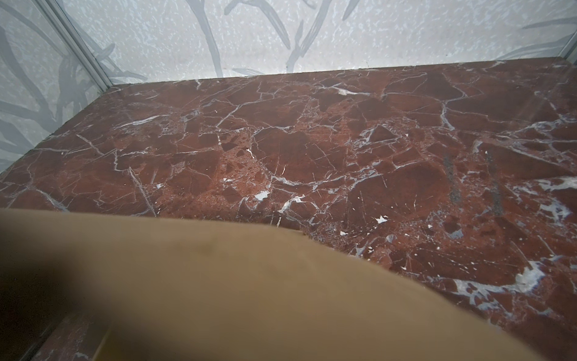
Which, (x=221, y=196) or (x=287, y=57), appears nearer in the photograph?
(x=221, y=196)

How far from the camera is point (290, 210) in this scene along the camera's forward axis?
0.28 metres

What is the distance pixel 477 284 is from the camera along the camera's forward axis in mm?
205

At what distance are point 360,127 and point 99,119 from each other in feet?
1.97

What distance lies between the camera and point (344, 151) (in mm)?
335

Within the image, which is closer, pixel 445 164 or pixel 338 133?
pixel 445 164

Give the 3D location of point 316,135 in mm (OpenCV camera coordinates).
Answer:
(47, -73, 367)

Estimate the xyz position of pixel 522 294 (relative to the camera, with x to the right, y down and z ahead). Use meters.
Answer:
(0.213, 0.097, 0.197)

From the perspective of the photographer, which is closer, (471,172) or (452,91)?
(471,172)

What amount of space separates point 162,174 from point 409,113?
1.456ft

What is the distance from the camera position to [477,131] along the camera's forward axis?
33.8cm

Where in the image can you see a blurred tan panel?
(248,299)

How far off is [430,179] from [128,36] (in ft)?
2.53

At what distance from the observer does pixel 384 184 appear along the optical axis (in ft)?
0.95

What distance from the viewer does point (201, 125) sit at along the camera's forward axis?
0.42 metres

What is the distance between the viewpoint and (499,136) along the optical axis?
0.33 metres

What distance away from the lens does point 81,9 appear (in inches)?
20.20

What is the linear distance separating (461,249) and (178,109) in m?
0.55
